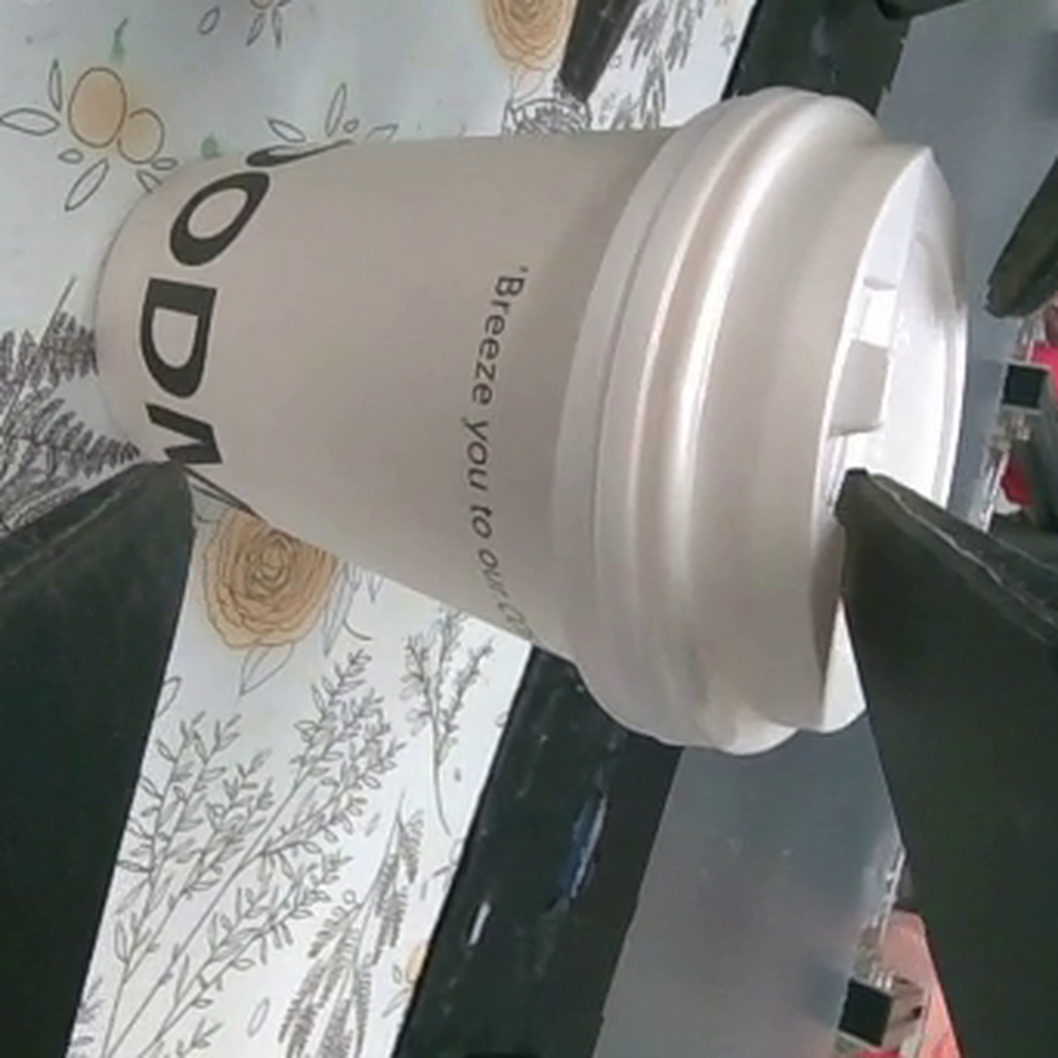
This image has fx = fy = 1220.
Q1. How long is it, the cup?
Options: 4.6 inches | 14.7 inches | 8.2 inches | 2.6 inches
A1. 4.6 inches

Q2. width check, the cup vs 7 inches: is it wider
Options: No | Yes
A2. No

Q3. For this image, determine the depth of the cup.
Options: 9.1 inches | 4.3 inches | 6.2 inches | 13.2 inches
A3. 6.2 inches

